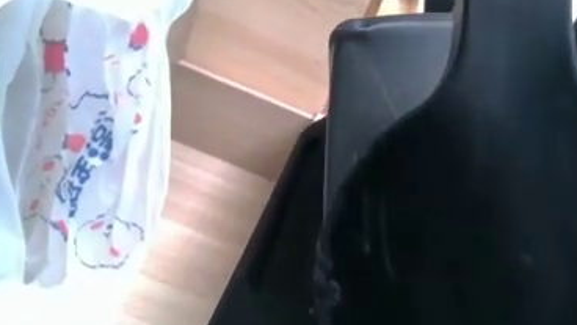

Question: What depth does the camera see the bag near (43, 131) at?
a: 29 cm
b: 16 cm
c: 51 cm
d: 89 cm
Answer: c

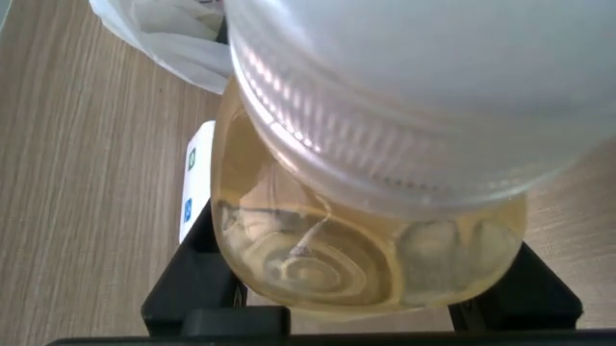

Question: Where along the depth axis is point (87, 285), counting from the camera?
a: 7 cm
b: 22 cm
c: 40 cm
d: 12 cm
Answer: b

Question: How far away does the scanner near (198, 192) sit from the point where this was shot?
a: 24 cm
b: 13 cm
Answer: a

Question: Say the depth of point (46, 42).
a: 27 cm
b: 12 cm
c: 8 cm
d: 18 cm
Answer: a

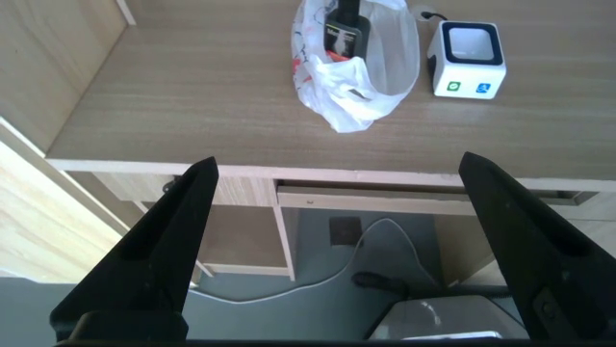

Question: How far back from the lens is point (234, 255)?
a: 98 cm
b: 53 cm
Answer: a

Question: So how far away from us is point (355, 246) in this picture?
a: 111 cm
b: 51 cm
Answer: a

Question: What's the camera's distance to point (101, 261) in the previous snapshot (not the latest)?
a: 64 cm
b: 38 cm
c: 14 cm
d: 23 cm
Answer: d

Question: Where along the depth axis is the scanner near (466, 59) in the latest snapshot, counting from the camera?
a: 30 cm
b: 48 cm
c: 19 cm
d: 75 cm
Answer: b

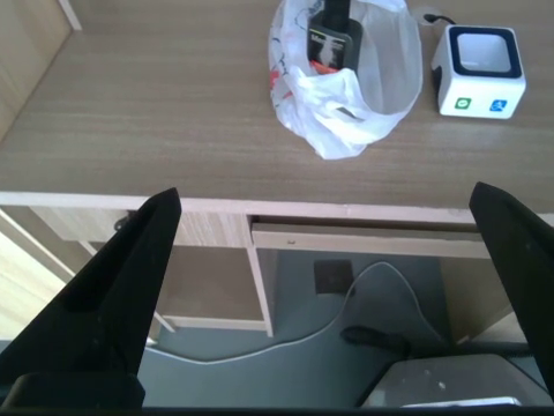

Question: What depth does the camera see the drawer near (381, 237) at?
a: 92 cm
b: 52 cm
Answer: b

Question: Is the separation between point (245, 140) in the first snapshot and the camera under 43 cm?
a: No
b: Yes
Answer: a

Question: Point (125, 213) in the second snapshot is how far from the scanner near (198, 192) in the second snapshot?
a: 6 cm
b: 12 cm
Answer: a

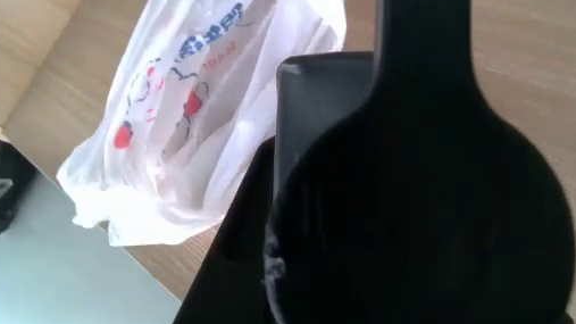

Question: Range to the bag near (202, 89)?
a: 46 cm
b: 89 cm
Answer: a

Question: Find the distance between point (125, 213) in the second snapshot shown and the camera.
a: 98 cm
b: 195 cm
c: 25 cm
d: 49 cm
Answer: c

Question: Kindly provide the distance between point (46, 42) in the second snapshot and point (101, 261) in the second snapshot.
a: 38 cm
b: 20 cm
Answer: b

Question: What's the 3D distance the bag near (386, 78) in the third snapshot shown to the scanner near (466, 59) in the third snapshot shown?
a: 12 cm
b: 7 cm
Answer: a

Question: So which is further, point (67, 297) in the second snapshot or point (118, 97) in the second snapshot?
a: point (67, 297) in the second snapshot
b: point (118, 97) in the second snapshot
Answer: b

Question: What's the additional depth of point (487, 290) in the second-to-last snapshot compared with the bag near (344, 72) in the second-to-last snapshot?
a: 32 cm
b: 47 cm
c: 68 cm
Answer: b

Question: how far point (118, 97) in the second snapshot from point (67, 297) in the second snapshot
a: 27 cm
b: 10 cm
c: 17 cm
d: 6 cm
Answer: c

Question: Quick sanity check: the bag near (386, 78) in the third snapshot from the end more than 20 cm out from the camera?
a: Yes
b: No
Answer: a

